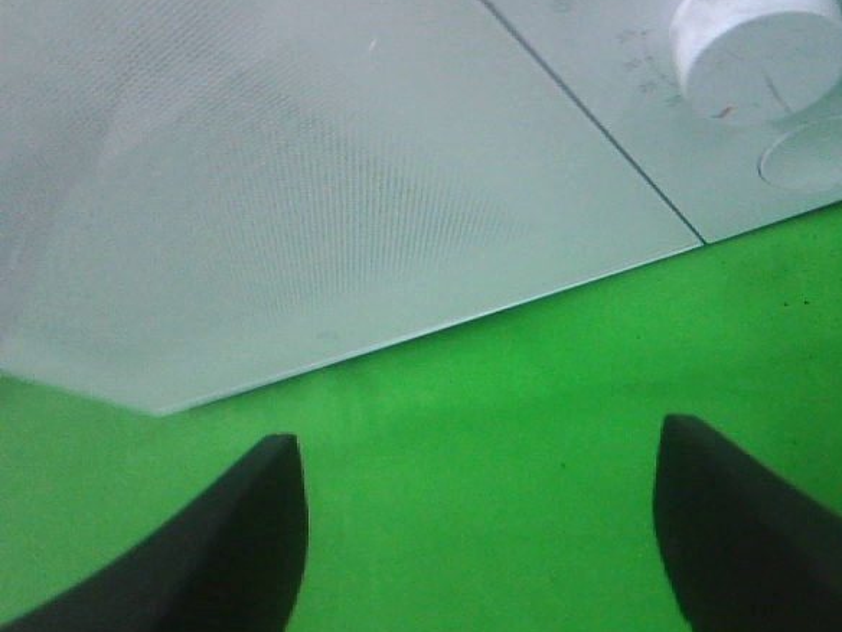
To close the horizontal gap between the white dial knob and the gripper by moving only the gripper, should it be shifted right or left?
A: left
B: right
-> B
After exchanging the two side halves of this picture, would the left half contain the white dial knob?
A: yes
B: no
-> A
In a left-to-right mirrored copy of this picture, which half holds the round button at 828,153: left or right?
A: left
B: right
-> A
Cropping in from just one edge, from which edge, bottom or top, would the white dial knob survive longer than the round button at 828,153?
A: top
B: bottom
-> B
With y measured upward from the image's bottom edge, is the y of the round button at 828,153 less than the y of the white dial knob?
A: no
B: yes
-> B
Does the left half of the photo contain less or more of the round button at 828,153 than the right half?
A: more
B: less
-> B
